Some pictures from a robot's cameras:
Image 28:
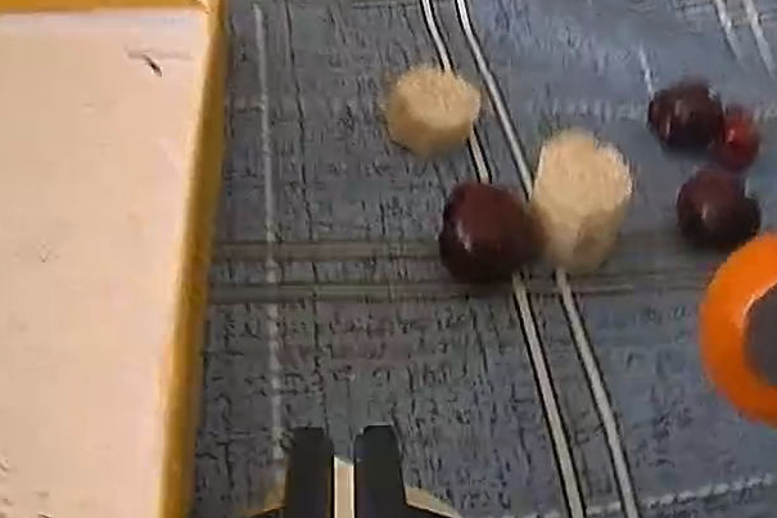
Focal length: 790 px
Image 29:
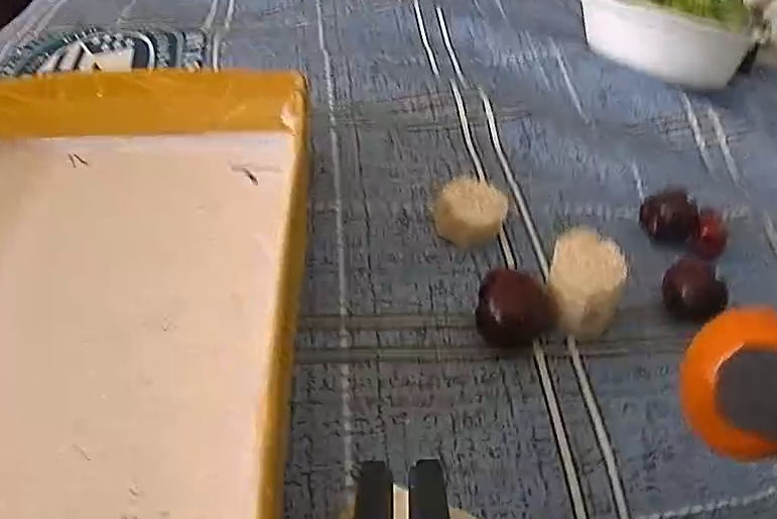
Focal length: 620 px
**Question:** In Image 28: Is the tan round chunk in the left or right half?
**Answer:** right

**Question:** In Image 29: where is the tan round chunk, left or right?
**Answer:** right

